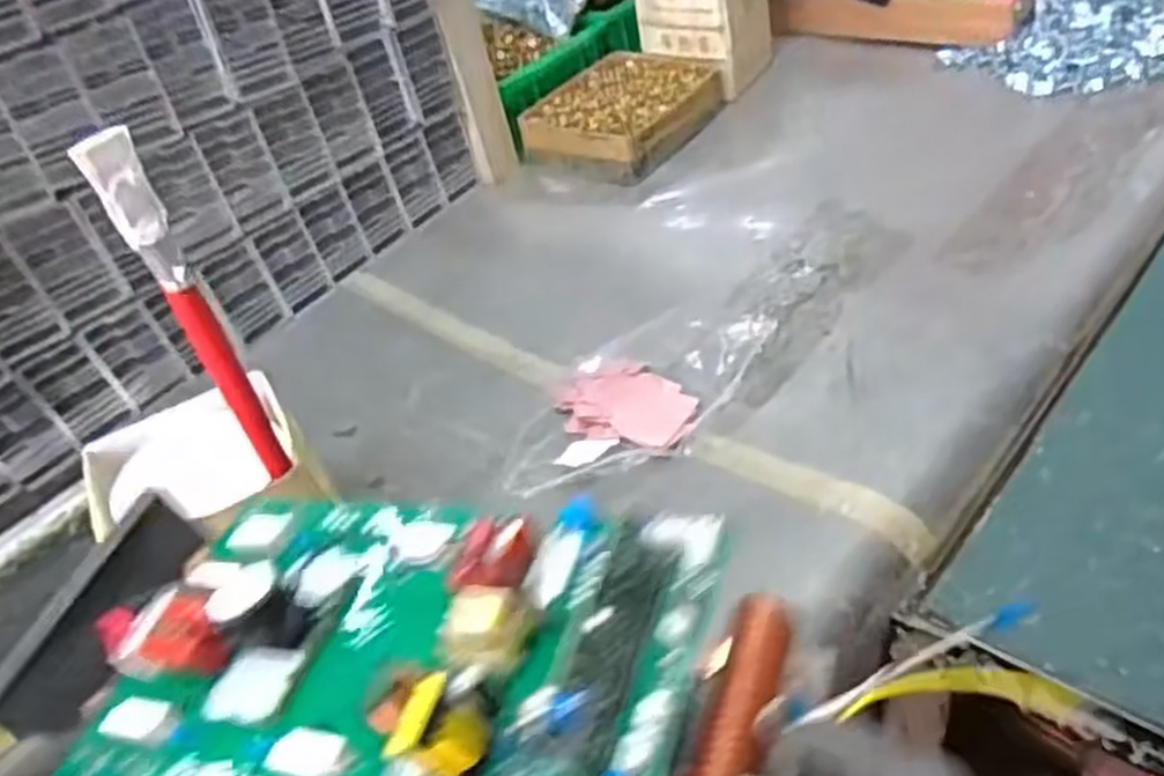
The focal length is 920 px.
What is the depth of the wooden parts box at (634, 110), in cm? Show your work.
Edge pixels: (547, 167), (703, 60)
Physical span ~ 19.6 cm
Span in pixels = sqrt((703 - 547)**2 + (167 - 60)**2) = 189 px
Distance from the camera = focal length * physical span / span in pixels = 920 * 19.6 / 189 = 95.4 cm
